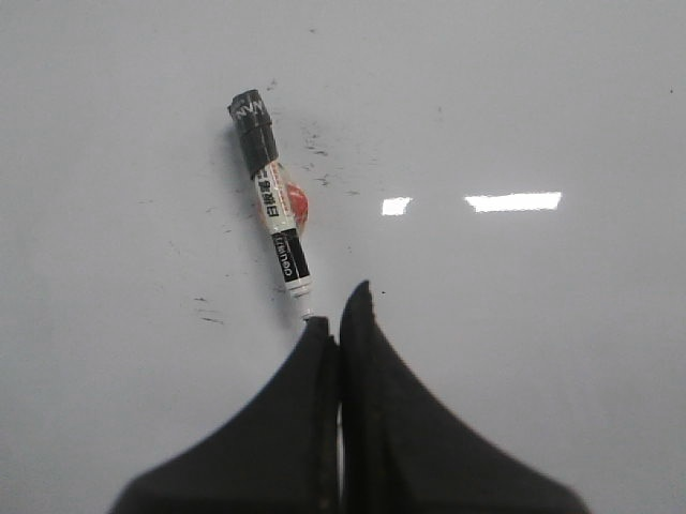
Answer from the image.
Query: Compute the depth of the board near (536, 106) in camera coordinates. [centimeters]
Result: Approx. 31.6 cm
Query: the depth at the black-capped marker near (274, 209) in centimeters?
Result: Approx. 29.1 cm
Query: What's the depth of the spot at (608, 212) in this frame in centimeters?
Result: Approx. 30.9 cm
